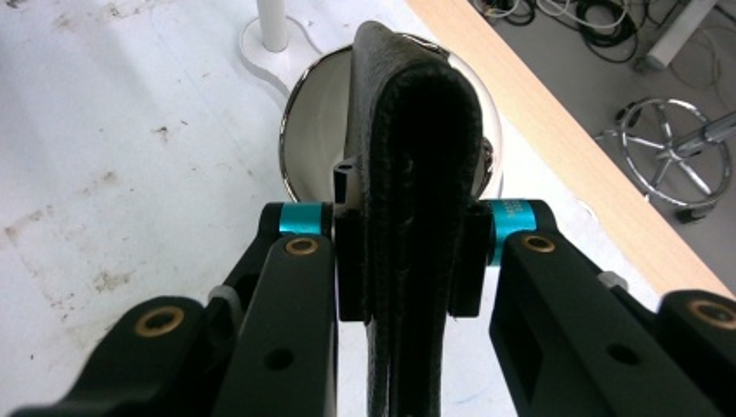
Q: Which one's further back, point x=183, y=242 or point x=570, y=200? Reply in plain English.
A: From the camera's viewpoint, the farther of point x=183, y=242 and point x=570, y=200 is point x=570, y=200.
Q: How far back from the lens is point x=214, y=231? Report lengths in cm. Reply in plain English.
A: The z-distance from the camera to point x=214, y=231 is 27 centimeters.
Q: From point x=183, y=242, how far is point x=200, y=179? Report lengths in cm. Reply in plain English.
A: The straight-line distance between point x=183, y=242 and point x=200, y=179 is 5 centimeters.
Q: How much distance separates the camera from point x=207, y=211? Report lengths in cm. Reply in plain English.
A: The distance from the camera to point x=207, y=211 is 28 centimeters.
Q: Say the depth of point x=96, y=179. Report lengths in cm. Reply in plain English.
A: From the viewpoint of this photo, point x=96, y=179 is 27 centimeters away.
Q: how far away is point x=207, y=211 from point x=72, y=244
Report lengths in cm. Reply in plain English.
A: The straight-line distance between point x=72, y=244 and point x=207, y=211 is 9 centimeters.
